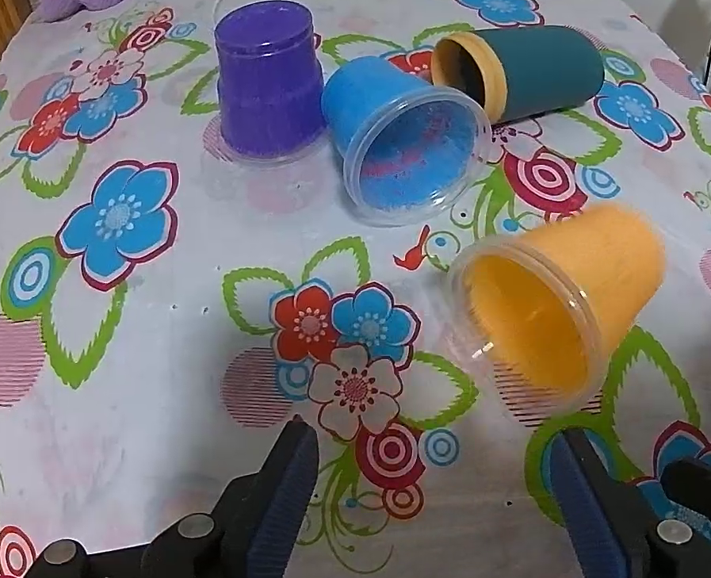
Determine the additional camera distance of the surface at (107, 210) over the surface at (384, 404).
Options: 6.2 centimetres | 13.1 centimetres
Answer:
6.2 centimetres
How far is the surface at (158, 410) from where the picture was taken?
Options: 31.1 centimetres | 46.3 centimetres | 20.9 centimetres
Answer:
20.9 centimetres
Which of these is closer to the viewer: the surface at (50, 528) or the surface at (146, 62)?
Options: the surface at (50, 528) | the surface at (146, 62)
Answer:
the surface at (50, 528)
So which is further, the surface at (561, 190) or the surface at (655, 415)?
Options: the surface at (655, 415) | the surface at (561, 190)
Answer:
the surface at (561, 190)
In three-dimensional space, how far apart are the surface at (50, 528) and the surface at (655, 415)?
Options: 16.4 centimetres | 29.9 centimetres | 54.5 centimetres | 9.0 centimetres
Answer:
29.9 centimetres
